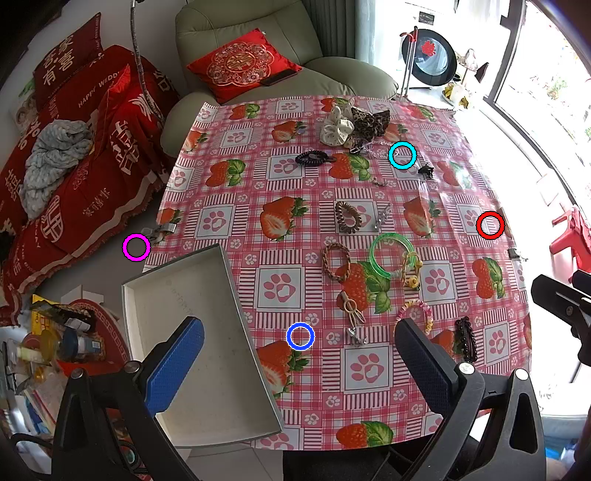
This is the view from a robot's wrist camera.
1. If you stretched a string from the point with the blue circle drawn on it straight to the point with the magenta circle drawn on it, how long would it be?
1.141 m
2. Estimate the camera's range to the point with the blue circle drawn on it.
0.311 m
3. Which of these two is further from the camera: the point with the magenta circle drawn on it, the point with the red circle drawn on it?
The point with the magenta circle drawn on it
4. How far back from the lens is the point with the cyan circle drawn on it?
0.430 m
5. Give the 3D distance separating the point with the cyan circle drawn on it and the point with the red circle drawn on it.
0.246 m
